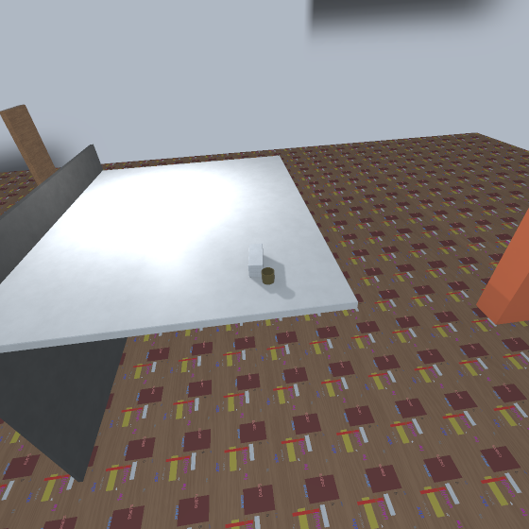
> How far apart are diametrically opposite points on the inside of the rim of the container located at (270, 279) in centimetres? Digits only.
3.8
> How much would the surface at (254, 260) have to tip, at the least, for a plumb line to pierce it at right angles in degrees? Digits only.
1
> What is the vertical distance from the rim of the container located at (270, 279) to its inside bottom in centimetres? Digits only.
3.2
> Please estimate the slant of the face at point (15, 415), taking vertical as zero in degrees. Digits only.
0
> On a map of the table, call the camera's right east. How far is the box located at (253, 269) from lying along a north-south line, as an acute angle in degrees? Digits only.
1
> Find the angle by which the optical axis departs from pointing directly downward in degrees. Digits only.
53
